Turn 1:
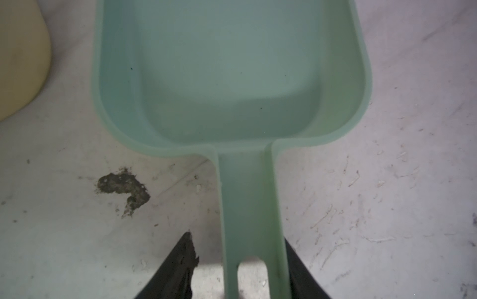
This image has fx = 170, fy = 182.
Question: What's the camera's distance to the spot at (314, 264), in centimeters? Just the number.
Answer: 11.0

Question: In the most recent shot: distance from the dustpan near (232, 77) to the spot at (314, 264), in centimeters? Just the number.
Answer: 12.7

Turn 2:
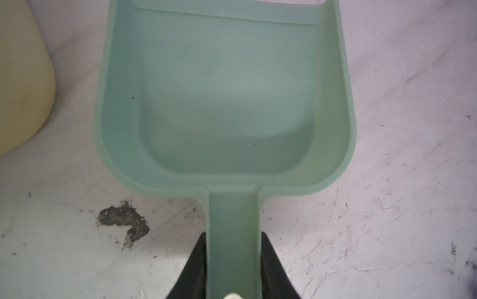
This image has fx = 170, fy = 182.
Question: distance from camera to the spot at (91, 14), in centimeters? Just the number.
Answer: 11.4

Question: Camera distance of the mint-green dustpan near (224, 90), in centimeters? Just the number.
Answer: 11.7

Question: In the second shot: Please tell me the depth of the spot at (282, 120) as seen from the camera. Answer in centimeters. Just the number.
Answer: 11.8

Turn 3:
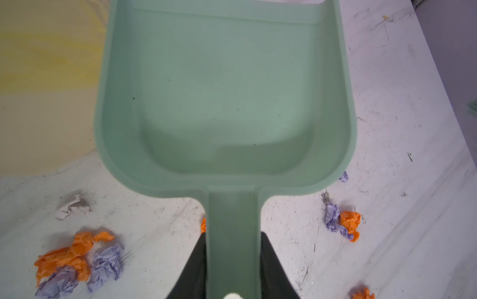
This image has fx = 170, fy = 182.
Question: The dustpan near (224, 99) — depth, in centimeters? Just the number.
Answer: 11.7

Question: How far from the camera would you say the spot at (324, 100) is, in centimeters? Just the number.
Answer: 11.5

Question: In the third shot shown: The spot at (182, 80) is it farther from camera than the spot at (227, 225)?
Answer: yes

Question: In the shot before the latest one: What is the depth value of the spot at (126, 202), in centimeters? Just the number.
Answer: 10.9

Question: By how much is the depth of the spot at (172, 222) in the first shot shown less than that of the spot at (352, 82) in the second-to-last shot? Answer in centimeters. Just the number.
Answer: 2.1

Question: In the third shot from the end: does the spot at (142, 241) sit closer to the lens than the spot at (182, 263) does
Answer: no

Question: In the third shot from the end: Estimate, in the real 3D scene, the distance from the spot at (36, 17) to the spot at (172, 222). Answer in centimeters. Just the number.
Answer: 13.6

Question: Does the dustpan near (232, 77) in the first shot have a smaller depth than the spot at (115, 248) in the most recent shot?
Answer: yes

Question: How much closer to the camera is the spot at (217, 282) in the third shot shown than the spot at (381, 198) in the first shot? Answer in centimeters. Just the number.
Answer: 4.0

